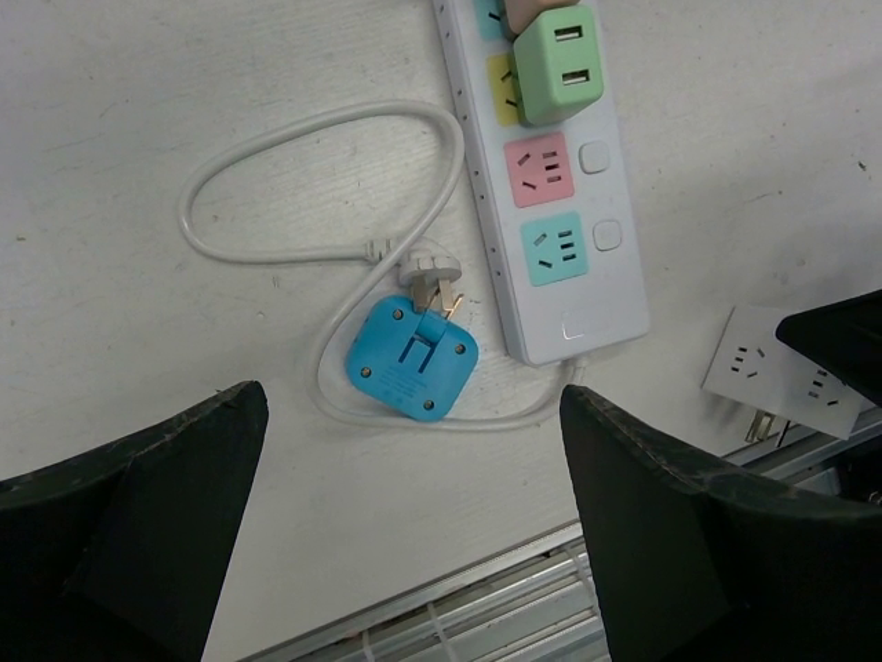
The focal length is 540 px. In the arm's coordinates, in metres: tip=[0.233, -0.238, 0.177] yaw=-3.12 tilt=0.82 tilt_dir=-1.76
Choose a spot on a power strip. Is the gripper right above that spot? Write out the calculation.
Power strip: at (549, 185)
Going straight down, the gripper lands at: (365, 342)
Error right in the picture ≈ 0.095 m
Error up in the picture ≈ 0.083 m
Picture right, in the arm's axes = (cos(yaw), sin(yaw)) = (cos(-3.12), sin(-3.12)) = (-1.000, -0.022)
Picture up, in the arm's axes = (-sin(yaw), cos(yaw)) = (0.022, -1.000)
Move = error right · picture right + error up · picture up = 0.095 · (-1.000, -0.022) + 0.083 · (0.022, -1.000) = (-0.093, -0.085) m
Goal = tip + move = (0.233, -0.238) + (-0.093, -0.085) = (0.140, -0.323) m
Length of the move = √((-0.093)² + (-0.085)²) = 0.126 m
Lined up (within 0.02 m)? 0.126 ≥ 0.02, so no
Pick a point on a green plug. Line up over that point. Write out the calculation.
Green plug: at (558, 48)
Going straight down, the gripper lands at: (365, 342)
Error right in the picture ≈ 0.077 m
Error up in the picture ≈ 0.131 m
Picture right, in the arm's axes = (cos(yaw), sin(yaw)) = (cos(-3.12), sin(-3.12)) = (-1.000, -0.022)
Picture up, in the arm's axes = (-sin(yaw), cos(yaw)) = (0.022, -1.000)
Move = error right · picture right + error up · picture up = 0.077 · (-1.000, -0.022) + 0.131 · (0.022, -1.000) = (-0.074, -0.133) m
Goal = tip + move = (0.233, -0.238) + (-0.074, -0.133) = (0.159, -0.371) m
Length of the move = √((-0.074)² + (-0.133)²) = 0.152 m
Already lined up (within 0.02 m)? 0.152 ≥ 0.02, so no
